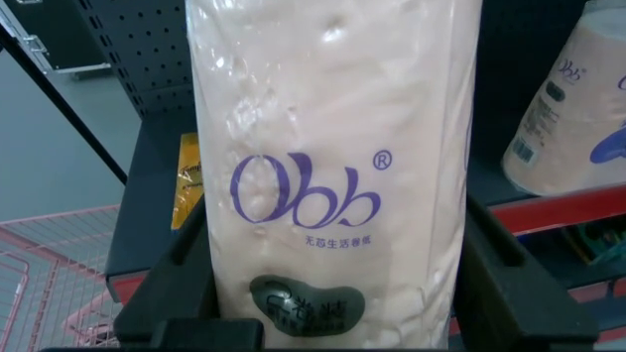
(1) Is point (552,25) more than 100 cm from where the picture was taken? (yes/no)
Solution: No
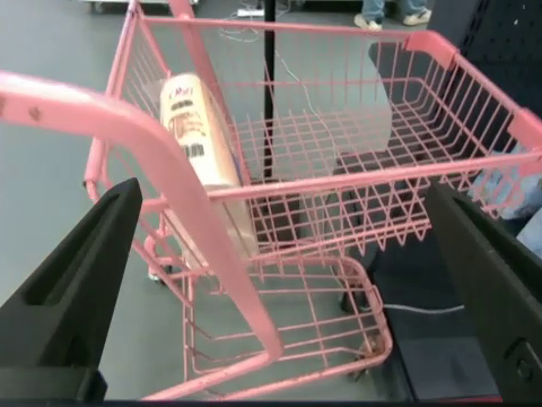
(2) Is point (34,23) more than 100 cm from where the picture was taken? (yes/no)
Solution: Yes
